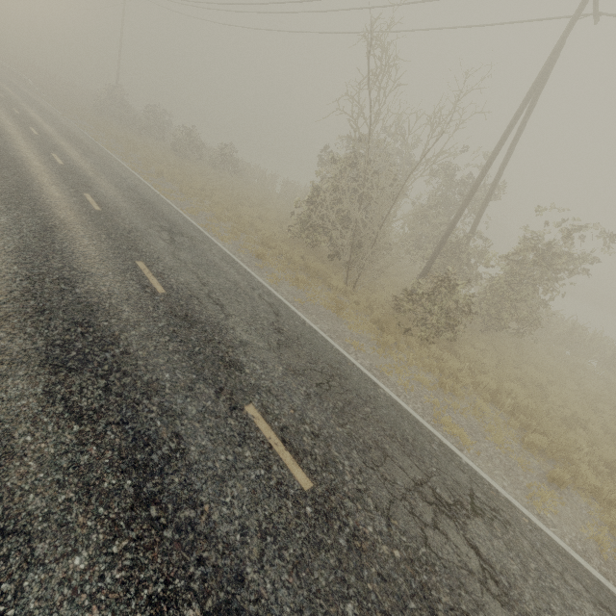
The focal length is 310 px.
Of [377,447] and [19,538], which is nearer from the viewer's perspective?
[19,538]

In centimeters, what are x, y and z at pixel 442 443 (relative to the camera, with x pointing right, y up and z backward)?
(293, -296, -673)

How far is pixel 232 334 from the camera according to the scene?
738 centimetres

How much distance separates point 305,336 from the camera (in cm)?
856

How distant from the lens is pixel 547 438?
25.7 ft

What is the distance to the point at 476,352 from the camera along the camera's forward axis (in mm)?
11680

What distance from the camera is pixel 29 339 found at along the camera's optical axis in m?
5.38

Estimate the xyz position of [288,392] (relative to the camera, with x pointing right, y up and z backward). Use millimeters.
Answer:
(-405, -1729, -6324)

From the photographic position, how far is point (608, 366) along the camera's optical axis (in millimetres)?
14781

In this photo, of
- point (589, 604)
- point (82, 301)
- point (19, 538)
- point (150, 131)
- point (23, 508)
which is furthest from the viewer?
point (150, 131)

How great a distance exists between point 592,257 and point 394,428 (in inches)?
474

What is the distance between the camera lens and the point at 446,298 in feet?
33.7

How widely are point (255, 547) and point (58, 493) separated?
2435 mm

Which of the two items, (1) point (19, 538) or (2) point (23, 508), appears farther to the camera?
(2) point (23, 508)

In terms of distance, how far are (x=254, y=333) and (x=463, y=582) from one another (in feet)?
19.2

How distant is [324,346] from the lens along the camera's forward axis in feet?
27.7

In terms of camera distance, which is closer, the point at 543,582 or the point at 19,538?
the point at 19,538

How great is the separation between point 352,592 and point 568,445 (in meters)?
7.24

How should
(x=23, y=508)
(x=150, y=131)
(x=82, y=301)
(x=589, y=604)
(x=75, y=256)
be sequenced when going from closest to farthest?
(x=23, y=508), (x=589, y=604), (x=82, y=301), (x=75, y=256), (x=150, y=131)

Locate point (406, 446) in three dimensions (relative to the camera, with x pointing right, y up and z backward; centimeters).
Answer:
(199, -279, -621)

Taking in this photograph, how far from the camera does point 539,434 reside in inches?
313

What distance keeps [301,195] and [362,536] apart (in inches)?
1013

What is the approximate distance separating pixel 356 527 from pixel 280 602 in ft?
4.59
